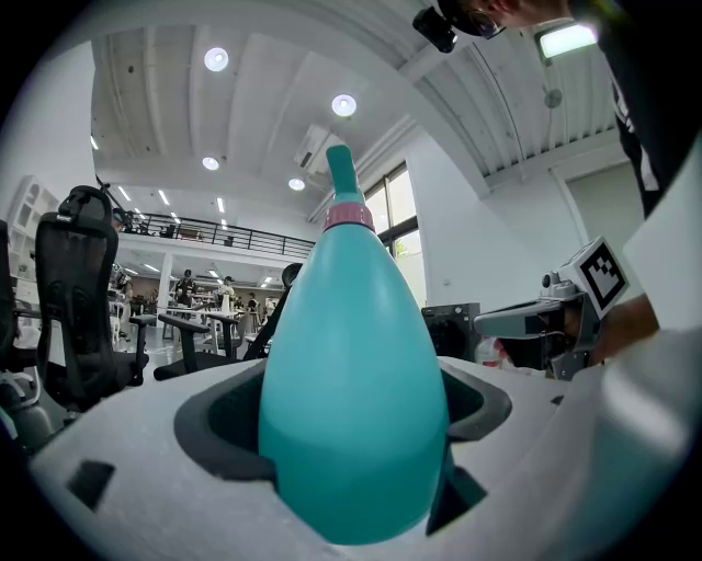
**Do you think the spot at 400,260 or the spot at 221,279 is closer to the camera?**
the spot at 400,260

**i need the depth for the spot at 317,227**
6.00 meters

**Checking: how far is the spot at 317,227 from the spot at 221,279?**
4.18 meters

